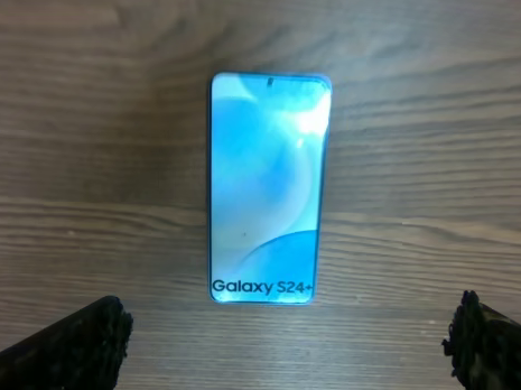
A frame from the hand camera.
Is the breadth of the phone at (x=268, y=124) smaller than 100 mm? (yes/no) yes
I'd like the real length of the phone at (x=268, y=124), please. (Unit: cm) It comes to about 15.6 cm.
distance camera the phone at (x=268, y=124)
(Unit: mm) The depth is 230 mm.
